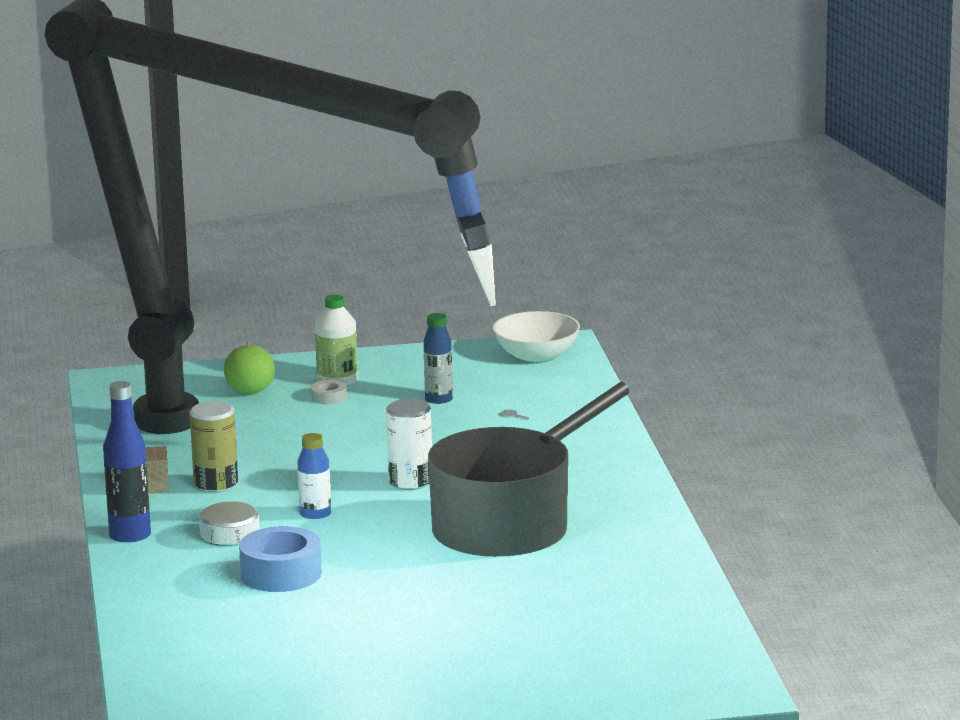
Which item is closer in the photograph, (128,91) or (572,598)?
(572,598)

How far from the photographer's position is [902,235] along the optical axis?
773.8 centimetres

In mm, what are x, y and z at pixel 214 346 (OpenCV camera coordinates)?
(-592, -30, 7153)

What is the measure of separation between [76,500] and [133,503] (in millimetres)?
1861

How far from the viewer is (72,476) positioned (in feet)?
21.327

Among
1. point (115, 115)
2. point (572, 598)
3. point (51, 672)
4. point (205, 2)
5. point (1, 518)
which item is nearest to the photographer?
point (572, 598)

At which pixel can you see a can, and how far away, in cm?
(213, 446), 470.1 cm

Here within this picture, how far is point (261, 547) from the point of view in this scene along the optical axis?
4.482 metres

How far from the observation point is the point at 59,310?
7383 mm

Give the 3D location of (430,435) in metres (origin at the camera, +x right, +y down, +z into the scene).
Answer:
(-0.073, 0.111, 4.715)

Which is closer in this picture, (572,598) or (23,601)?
(572,598)

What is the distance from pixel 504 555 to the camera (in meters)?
4.507

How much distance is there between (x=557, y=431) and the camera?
4625 millimetres

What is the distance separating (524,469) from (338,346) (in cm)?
54.3

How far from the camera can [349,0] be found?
7874 mm

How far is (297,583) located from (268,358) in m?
0.722

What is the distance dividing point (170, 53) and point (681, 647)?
120.0 centimetres

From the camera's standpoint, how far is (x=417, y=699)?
411.6cm
